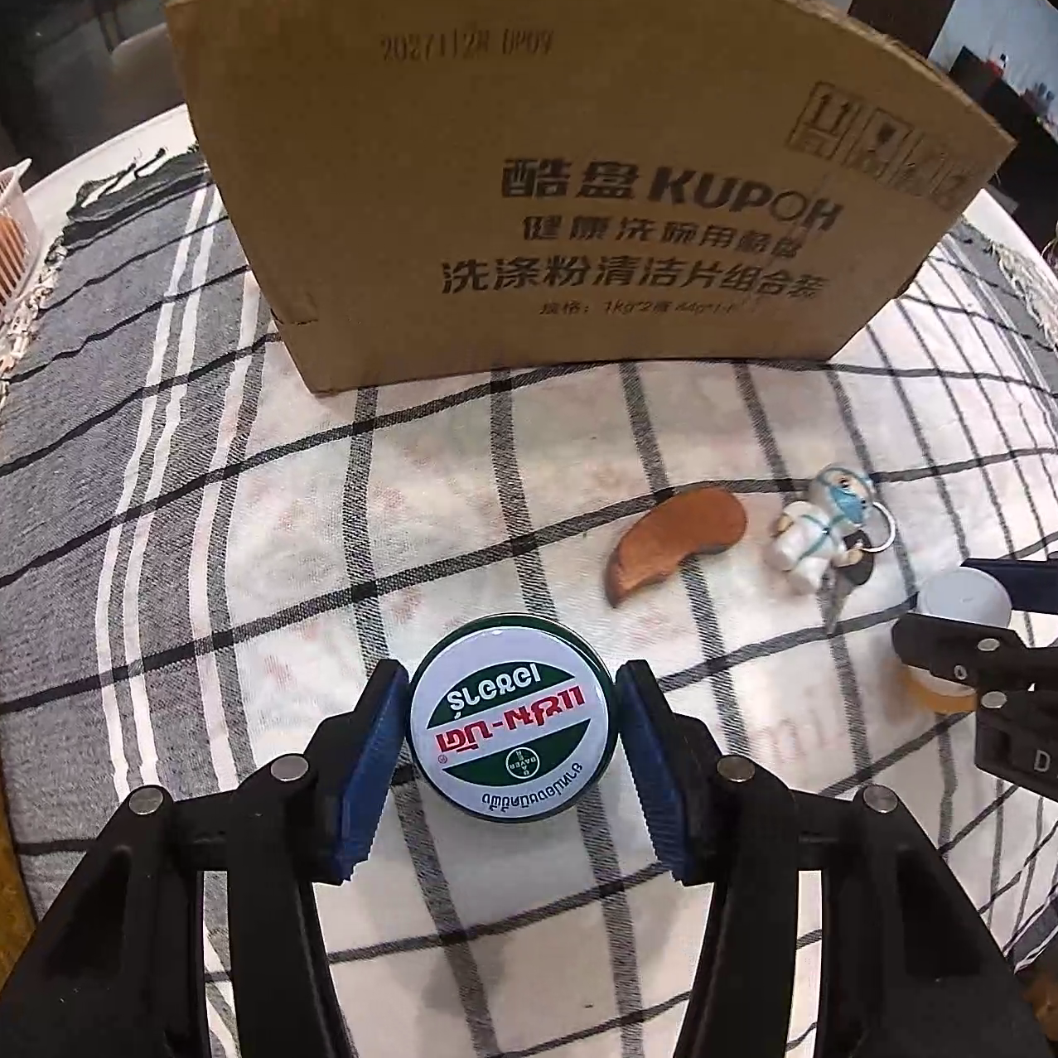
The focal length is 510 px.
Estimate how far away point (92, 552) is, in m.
0.15
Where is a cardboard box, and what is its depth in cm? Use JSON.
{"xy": [459, 176], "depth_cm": 9.5}
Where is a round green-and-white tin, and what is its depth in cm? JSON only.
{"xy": [509, 727], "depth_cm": 10.5}
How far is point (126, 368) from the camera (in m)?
0.18
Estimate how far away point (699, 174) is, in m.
0.10
